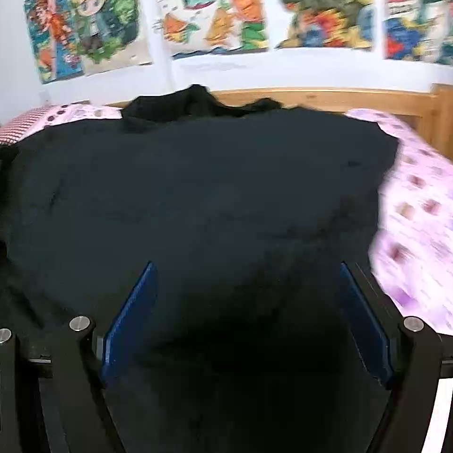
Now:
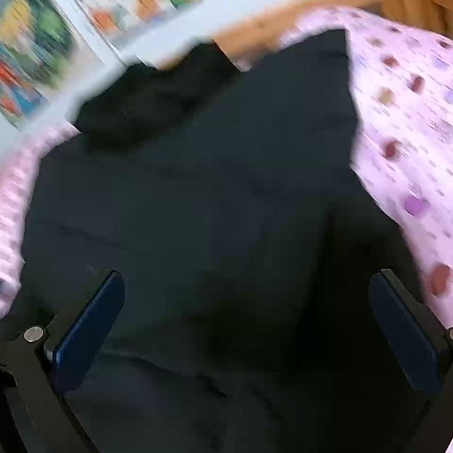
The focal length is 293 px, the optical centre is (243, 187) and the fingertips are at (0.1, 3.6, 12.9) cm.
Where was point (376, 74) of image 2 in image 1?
[403, 188]
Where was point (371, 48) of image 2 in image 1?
[404, 164]
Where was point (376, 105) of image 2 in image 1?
[395, 214]
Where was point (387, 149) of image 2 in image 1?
[395, 251]
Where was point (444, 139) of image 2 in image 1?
[438, 256]
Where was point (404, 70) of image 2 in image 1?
[425, 193]
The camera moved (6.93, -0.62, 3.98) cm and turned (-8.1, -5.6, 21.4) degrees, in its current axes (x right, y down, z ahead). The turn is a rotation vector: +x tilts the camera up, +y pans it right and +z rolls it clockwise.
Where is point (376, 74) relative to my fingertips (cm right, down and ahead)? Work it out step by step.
In image 1: (403, 188)
Lens distortion: too large to triangulate
Estimated depth ≈ 23.9 cm
Right of the camera ≈ 12.4 cm
Down from the camera ≈ -10.6 cm
From the fingertips = (right, down, depth) − fingertips = (12.4, -10.6, 23.9) − (0.1, 3.6, 12.9) = (12.3, -14.2, 11.0) cm
Is that point where the fingertips would close? no
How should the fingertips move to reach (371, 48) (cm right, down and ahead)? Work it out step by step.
In image 1: (404, 164)
Lens distortion: large, but it has little effect on this depth
With the camera's turn undone = (404, 164) rotated by (8.1, 5.6, -21.4) degrees = (420, 51)
Disparity in x = 420 − 371 = 49 px
Pixels from centre = 420 − 243 = 177 px
Depth = (focal length × move right − pixels from centre × move ahead) ÷ disparity = (293 × 6.93 − 177 × 3.98) ÷ 49 = (2030.49 − 704.46) ÷ 49 = 1326.03 ÷ 49 = 27.1 cm
Right of the camera ≈ 13.9 cm
Down from the camera ≈ -15.2 cm
From the fingertips = (right, down, depth) − fingertips = (13.9, -15.2, 27.1) − (0.1, 3.6, 12.9) = (13.8, -18.8, 14.2) cm
Is that point where the fingertips would close? no
